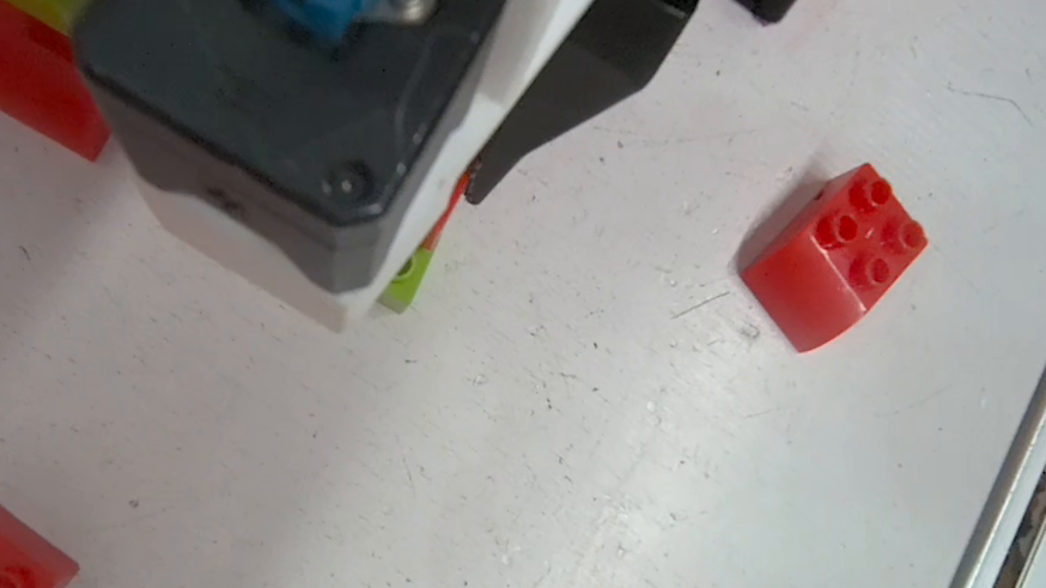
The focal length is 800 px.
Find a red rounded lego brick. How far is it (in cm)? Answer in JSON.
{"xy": [840, 254], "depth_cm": 24.3}
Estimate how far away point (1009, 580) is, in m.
0.273
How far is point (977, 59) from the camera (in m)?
0.284
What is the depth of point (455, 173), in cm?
9.4
